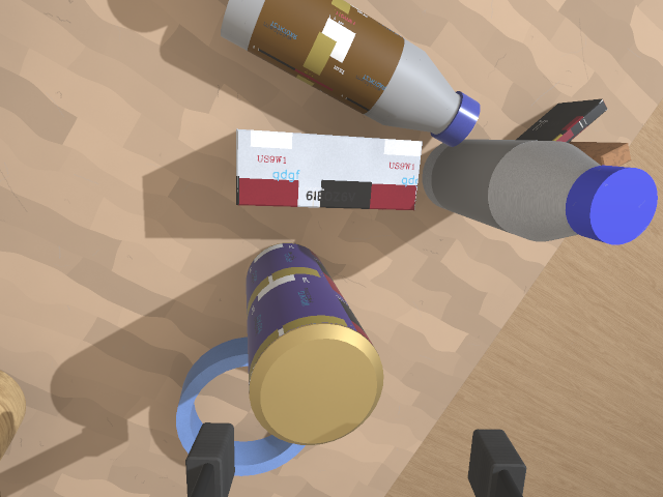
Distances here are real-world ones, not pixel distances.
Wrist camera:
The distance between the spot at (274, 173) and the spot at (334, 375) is 0.10m.
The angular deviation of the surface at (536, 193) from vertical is 22°.
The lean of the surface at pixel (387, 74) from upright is 82°.
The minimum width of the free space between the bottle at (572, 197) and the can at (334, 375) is 0.09m.
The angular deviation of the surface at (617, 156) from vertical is 89°.
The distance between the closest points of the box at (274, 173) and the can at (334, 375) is 0.03m.
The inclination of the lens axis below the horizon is 71°.
